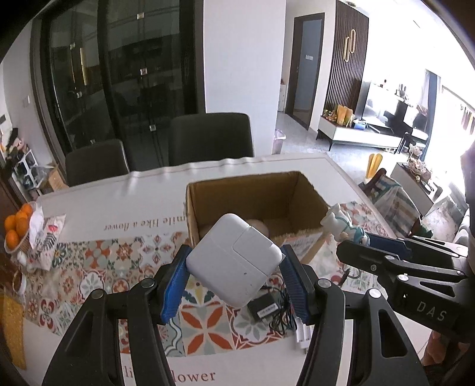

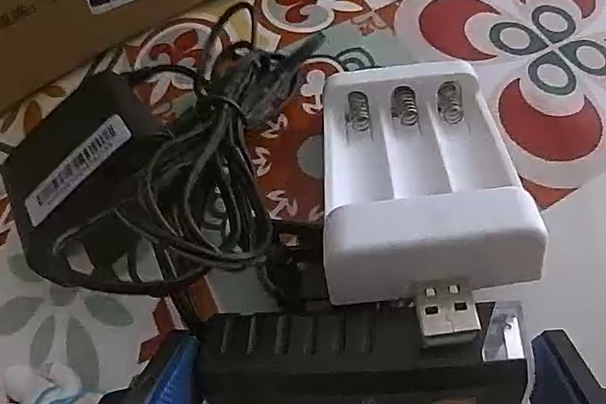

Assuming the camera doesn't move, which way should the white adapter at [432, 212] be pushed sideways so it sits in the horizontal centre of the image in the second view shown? left
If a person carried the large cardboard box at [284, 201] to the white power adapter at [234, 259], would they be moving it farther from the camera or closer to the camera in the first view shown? closer
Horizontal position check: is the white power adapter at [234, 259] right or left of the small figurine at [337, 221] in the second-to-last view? left
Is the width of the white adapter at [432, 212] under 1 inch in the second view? nope
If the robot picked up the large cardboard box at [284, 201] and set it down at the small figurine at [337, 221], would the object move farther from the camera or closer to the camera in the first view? closer
